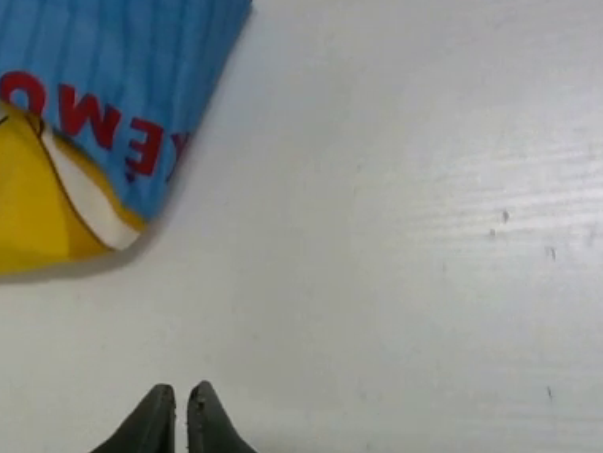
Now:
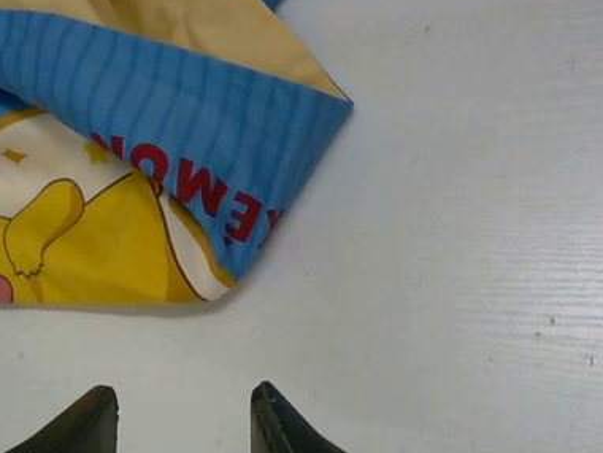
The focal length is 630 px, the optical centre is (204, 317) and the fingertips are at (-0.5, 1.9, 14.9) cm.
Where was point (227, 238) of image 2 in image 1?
[129, 174]
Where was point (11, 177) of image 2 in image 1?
out of view
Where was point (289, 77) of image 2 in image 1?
out of view
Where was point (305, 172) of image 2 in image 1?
[208, 86]
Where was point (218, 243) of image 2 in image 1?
[119, 182]
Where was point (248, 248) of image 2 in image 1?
[155, 183]
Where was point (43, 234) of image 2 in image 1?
out of view
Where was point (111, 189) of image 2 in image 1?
out of view
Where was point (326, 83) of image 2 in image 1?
out of view
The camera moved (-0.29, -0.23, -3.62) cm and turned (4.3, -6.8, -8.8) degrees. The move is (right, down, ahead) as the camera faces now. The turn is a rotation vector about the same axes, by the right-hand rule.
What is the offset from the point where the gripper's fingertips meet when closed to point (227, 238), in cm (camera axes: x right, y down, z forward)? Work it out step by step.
Match in image 1: (129, 174)
Lens distortion: small
Corrected for the turn = (129, 174) rotated by (-4.3, 6.8, 8.8) degrees = (223, 220)
Disparity in y = 220 − 238 = -18 px
Pixels from centre = 220 − 317 = -97 px
Depth = (focal length × move down − pixels from centre × move ahead) / disparity = (630 × (-0.23) − (-97) × (-3.62)) / (-18) = (-144.9 − 351.14) / (-18) = -496.04 / (-18) = 27.6 cm
Right of the camera = (x − centre x) × depth / focal length = (227 − 204) × 27.6 / 630 = 1.0 cm
Down from the camera = (y − centre y) × depth / focal length = (238 − 317) × 27.6 / 630 = -3.5 cm
From the fingertips = (right, down, depth) − fingertips = (1.0, -3.5, 27.6) − (-0.5, 1.9, 14.9) = (1.5, -5.4, 12.7) cm
Would closing now pinch that exact spot? no
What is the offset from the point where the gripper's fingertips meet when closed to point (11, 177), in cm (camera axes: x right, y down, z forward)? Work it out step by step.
Match in image 1: out of view, so can't triangulate
Estimated depth ≈ 37.0 cm
Right of the camera = (x − centre x) × depth / focal length = (11 − 204) × 37.0 / 630 = -11.3 cm
Down from the camera = (y − centre y) × depth / focal length = (177 − 317) × 37.0 / 630 = -8.2 cm
From the fingertips = (right, down, depth) − fingertips = (-11.3, -8.2, 37.0) − (-0.5, 1.9, 14.9) = (-10.8, -10.1, 22.1) cm
Would closing now pinch that exact spot? no
